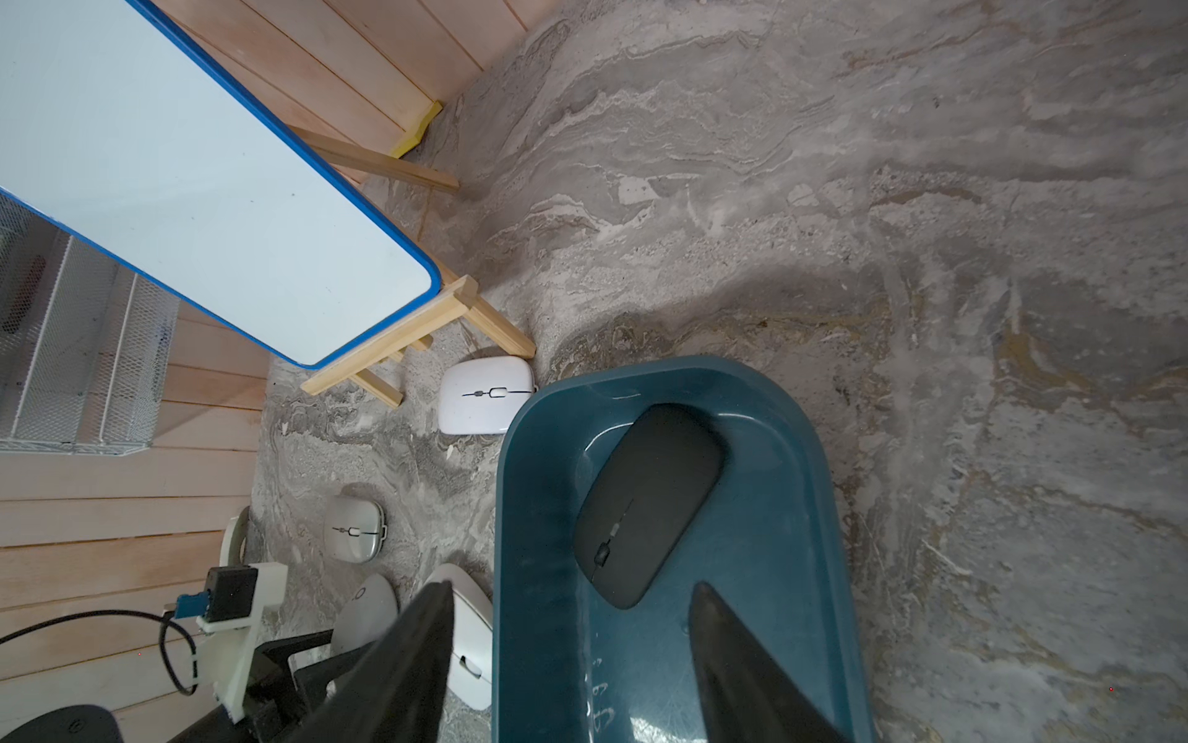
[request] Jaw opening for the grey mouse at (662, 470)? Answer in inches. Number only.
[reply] 2.2
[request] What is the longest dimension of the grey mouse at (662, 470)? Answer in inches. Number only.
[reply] 4.3
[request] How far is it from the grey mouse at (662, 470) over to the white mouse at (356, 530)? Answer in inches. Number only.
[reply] 13.4
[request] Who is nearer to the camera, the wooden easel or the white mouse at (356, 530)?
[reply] wooden easel
